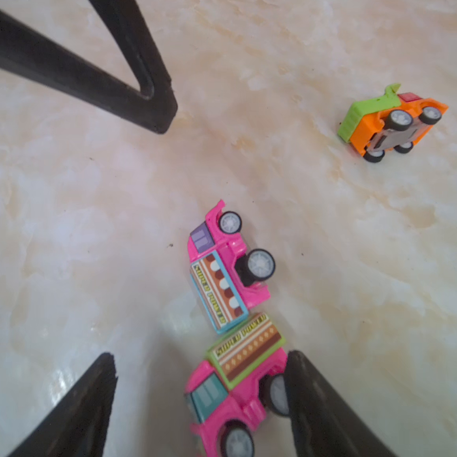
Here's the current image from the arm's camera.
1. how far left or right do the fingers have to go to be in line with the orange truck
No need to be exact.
Should be 111 mm right.
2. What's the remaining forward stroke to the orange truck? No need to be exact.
I'd say 97 mm.
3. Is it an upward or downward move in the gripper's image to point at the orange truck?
Head up to aim at the orange truck.
